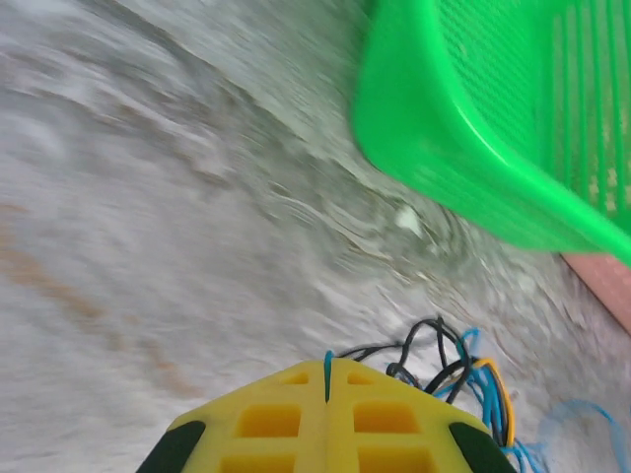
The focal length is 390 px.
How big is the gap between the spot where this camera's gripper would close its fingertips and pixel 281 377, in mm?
17

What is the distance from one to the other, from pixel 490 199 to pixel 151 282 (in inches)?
7.25

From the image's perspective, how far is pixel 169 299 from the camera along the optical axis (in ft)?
0.556

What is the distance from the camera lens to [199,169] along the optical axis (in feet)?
0.617

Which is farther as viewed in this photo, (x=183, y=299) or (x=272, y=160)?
(x=272, y=160)

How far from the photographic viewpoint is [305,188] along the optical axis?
0.715 ft

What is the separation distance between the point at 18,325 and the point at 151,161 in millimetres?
84

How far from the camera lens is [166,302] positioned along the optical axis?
16.9 cm

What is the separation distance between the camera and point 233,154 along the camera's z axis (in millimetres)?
199

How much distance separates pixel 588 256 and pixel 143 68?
1.170ft

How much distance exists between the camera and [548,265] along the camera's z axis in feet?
1.101

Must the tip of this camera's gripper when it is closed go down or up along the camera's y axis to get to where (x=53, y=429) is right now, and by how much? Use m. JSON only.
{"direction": "down", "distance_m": 0.035}

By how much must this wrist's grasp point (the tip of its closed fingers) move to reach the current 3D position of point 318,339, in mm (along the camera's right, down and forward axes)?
(-2, 19, 111)

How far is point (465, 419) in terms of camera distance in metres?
0.064

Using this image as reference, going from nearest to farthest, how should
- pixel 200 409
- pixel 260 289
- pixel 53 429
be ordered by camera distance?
pixel 200 409 → pixel 53 429 → pixel 260 289

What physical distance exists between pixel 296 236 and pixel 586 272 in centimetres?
28.5

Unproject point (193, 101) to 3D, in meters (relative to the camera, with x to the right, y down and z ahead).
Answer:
(-0.064, -0.068, 0.193)

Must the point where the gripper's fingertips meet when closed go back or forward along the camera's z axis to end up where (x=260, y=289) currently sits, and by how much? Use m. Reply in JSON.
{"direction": "forward", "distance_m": 0.100}

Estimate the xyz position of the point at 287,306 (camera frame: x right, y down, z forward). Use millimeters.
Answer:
(-17, 36, 198)

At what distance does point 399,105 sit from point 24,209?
6.51 inches

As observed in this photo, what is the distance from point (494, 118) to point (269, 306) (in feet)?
0.845

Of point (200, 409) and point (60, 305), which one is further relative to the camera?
point (60, 305)

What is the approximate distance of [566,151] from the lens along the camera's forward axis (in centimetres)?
33.3

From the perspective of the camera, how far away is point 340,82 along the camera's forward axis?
0.814 ft

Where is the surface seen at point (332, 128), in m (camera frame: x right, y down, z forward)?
(0.008, -0.067, 0.237)

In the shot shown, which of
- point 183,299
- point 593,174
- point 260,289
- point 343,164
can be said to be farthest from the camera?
point 593,174

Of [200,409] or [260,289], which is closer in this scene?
[200,409]
